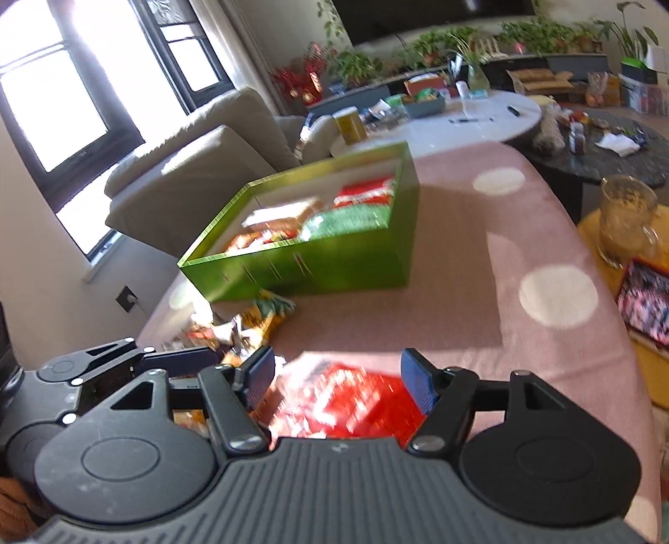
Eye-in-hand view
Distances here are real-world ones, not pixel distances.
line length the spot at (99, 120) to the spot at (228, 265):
1488 millimeters
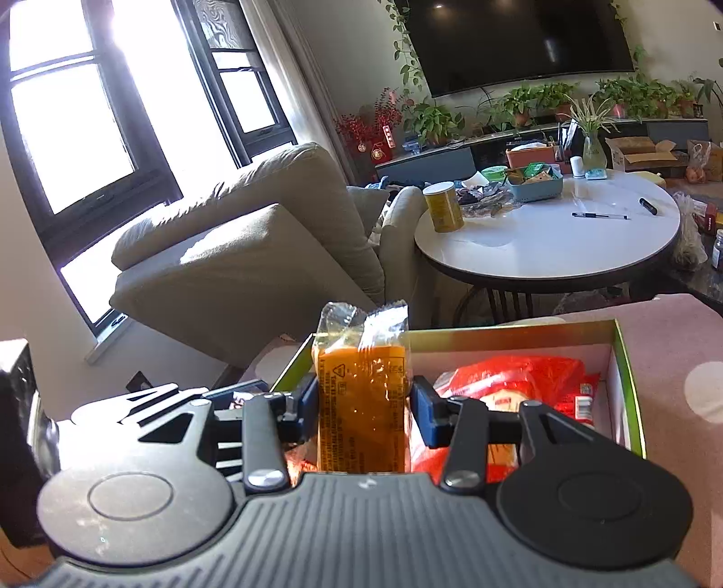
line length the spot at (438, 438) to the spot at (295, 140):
2480 millimeters
